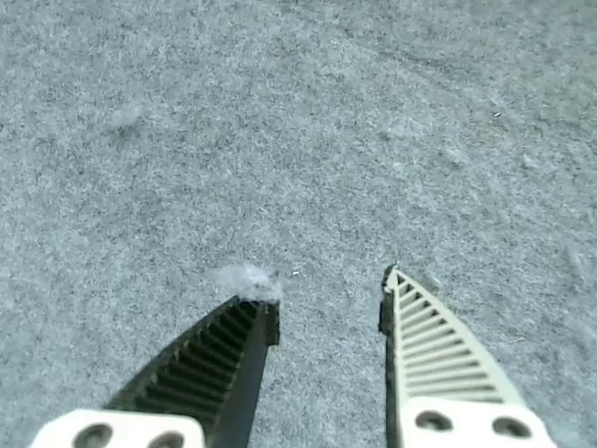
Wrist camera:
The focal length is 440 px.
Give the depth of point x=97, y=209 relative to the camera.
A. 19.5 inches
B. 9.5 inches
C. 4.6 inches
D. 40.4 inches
B. 9.5 inches
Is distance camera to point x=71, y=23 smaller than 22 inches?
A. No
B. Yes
B. Yes
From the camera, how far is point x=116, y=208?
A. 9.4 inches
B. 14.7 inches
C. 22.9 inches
A. 9.4 inches
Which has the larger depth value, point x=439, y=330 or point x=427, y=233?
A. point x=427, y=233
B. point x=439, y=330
A. point x=427, y=233
